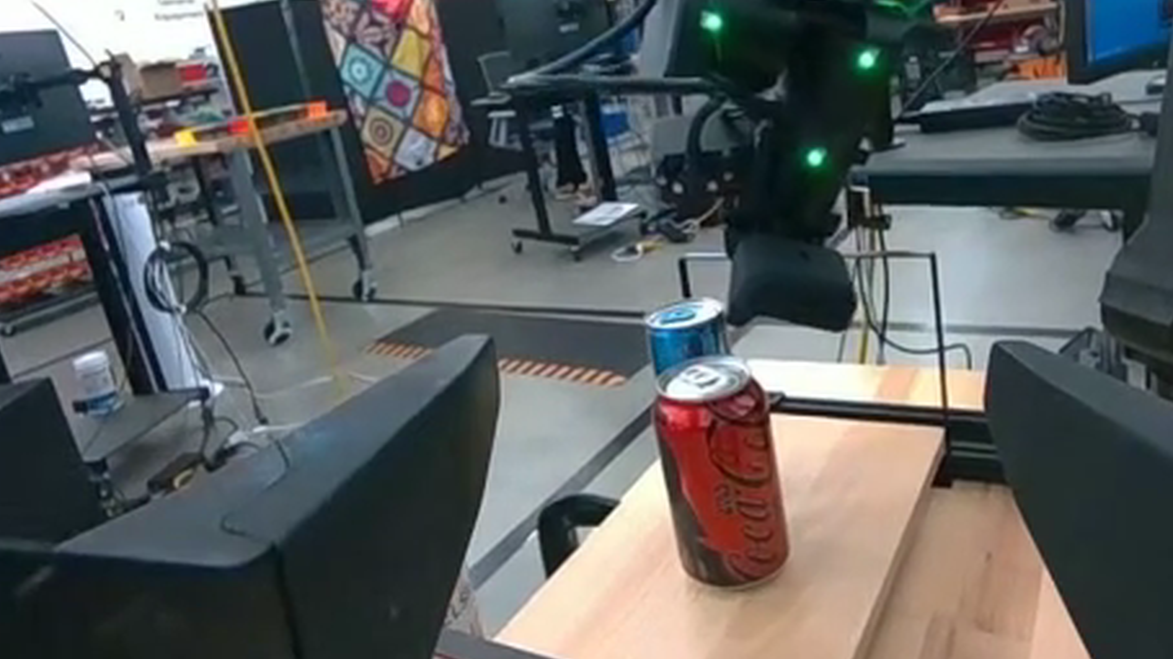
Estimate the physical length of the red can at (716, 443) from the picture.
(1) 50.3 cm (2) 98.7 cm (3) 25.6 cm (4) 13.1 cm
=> 4
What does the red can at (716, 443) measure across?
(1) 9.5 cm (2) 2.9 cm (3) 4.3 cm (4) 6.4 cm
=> 4
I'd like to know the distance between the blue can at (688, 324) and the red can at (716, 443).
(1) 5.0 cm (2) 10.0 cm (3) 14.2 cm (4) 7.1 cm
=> 2
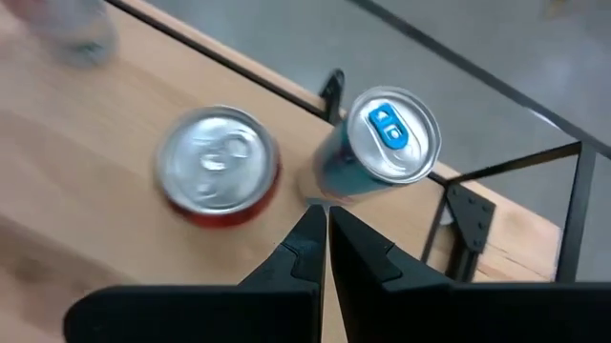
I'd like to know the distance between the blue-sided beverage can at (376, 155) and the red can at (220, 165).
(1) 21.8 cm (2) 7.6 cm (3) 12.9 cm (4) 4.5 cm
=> 2
